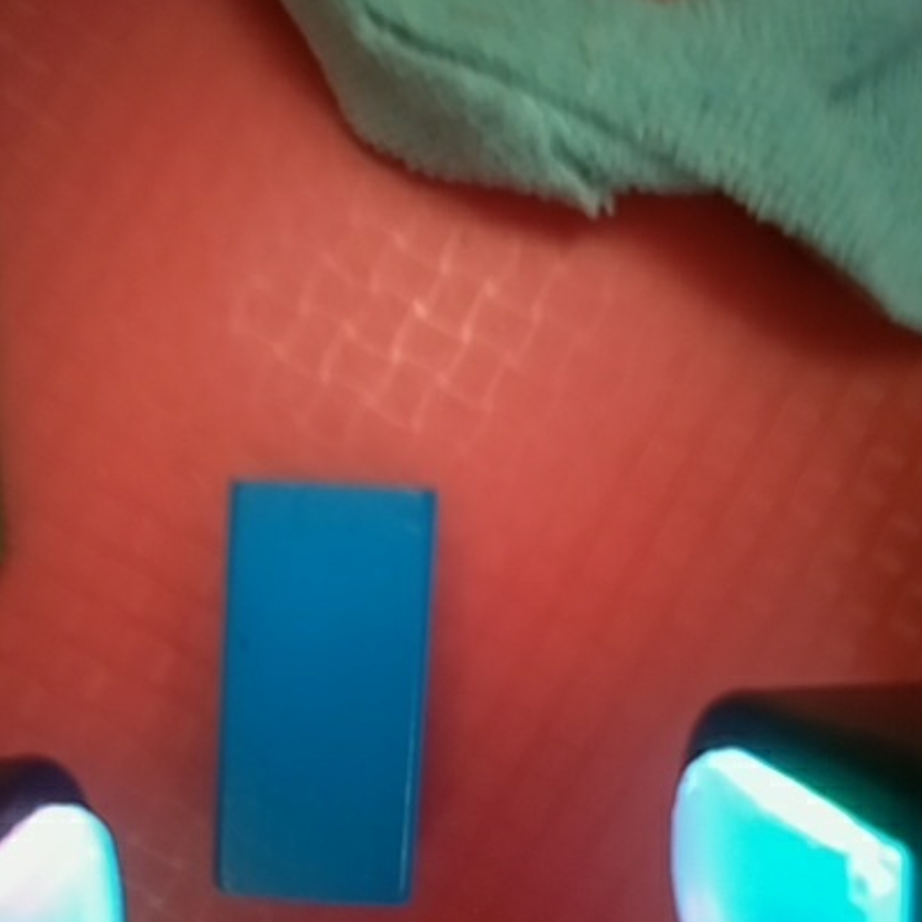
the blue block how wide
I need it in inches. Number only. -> 1
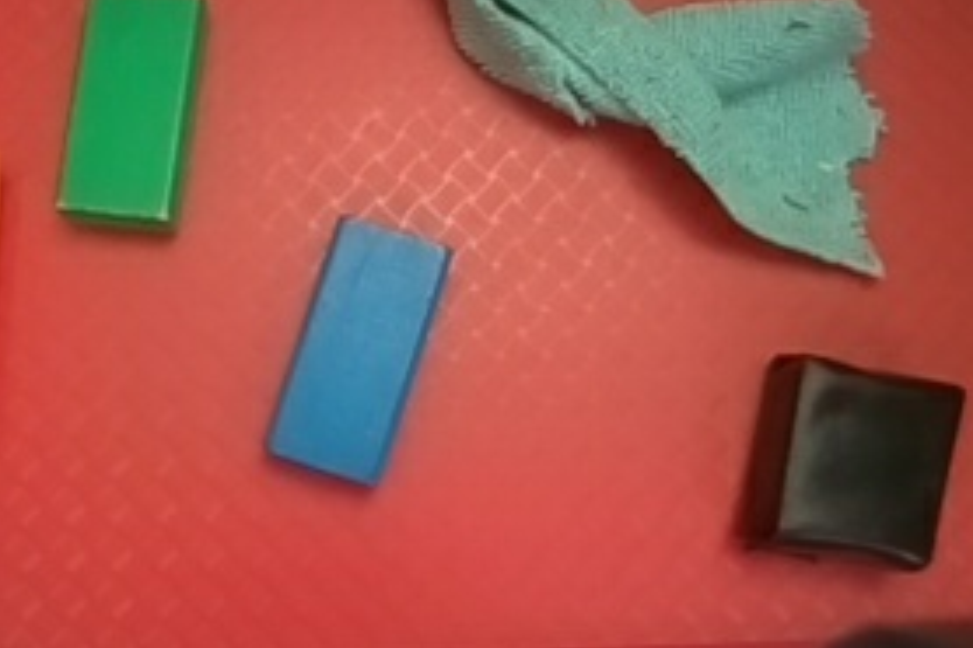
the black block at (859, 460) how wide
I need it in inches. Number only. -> 2
